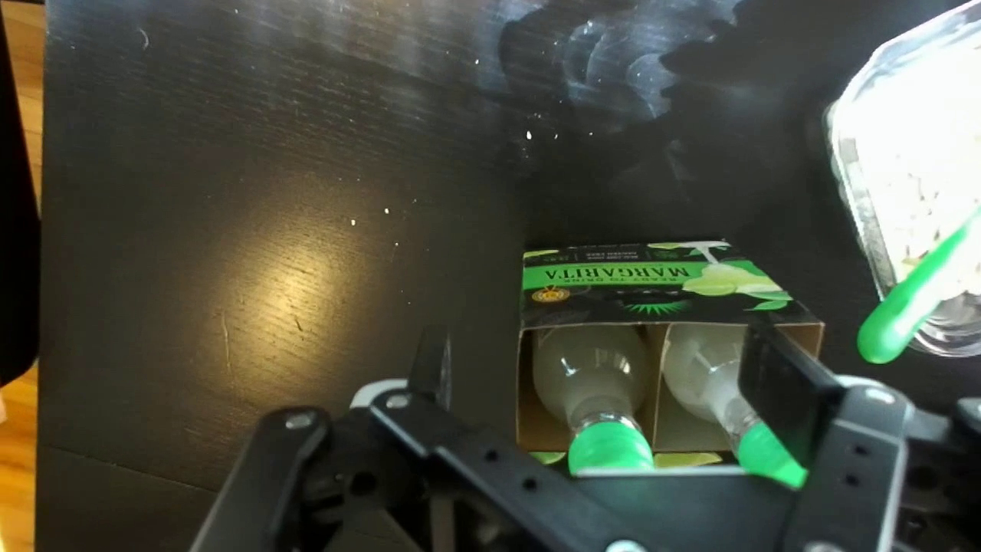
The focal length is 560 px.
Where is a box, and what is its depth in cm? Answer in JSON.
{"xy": [651, 302], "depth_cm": 22.6}
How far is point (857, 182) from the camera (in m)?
0.252
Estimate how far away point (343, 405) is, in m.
0.362
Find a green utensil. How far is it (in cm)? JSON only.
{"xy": [911, 300], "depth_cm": 23.1}
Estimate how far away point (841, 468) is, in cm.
8.8
